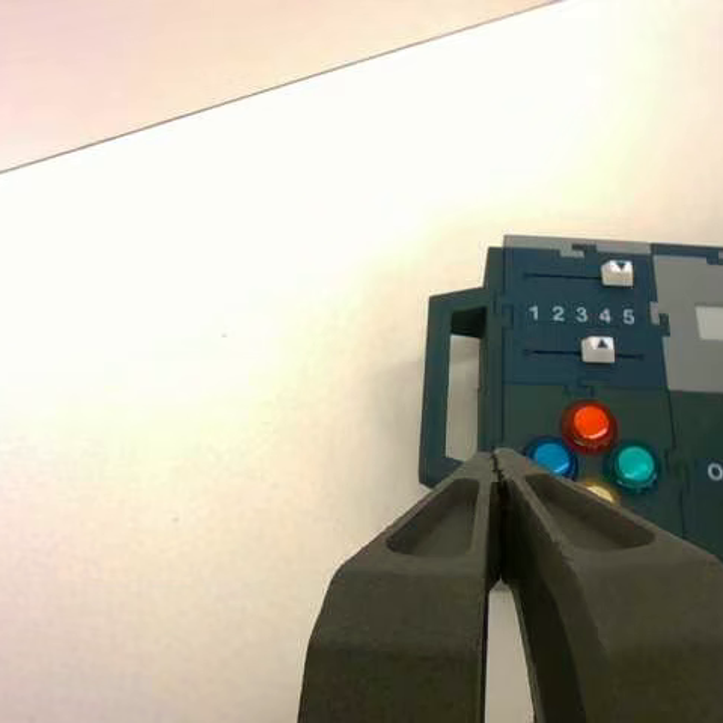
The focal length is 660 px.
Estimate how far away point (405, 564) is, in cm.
8.6
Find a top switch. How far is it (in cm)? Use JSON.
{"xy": [615, 270], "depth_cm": 41.0}
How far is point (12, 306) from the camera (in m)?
0.500
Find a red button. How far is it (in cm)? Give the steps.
Location: (588, 425)
Edge pixels: (570, 407), (609, 446)
Size in the image = sqrt((609 - 570)^2 + (446 - 407)^2) = 55 px
Real size ≈ 3.1 cm
Depth = focal length * real size / size in the image = 660 * 3.1 / 55 = 37.2 cm
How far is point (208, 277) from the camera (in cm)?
51.6
